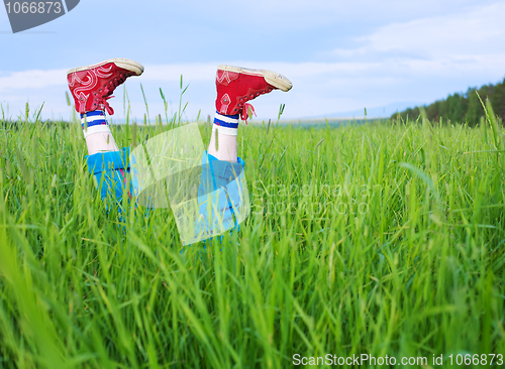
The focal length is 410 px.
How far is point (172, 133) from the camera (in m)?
1.225
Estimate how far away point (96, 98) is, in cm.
135.8
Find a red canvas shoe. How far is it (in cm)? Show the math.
Location: (99, 83)
Opposite edges: (74, 98), (138, 63)
Span in the image = √((138 - 74)² + (98 - 63)²) = 73 px
Physical span ≈ 24.2 cm
Distance = focal length · physical span / span in the image = 410 · 24.2 / 73 = 135.9 cm
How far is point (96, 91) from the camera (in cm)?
135.6
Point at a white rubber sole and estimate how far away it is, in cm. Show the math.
Location: (118, 63)
Opposite edges: (67, 72), (141, 65)
Span in the image = √((141 - 67)² + (72 - 65)²) = 74 px
Physical span ≈ 24.3 cm
Distance = focal length · physical span / span in the image = 410 · 24.3 / 74 = 134.6 cm
